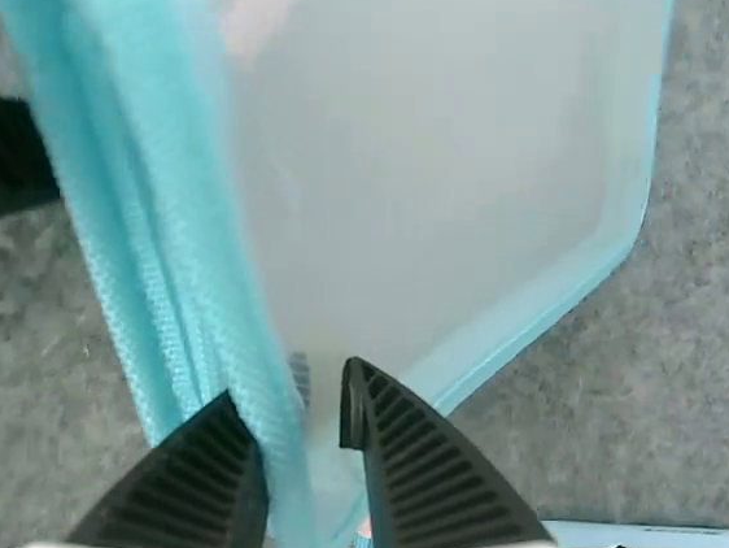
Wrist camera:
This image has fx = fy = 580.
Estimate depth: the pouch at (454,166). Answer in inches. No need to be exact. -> 8
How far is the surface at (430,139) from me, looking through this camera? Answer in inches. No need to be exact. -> 8
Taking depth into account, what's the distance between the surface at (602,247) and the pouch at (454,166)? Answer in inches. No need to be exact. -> 3
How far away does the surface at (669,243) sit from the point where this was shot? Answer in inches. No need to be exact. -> 11
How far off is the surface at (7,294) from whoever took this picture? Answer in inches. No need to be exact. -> 8
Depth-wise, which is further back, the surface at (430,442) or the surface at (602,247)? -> surface at (602,247)
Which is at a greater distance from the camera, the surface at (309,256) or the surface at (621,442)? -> surface at (621,442)
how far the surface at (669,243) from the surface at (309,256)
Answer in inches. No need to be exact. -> 7
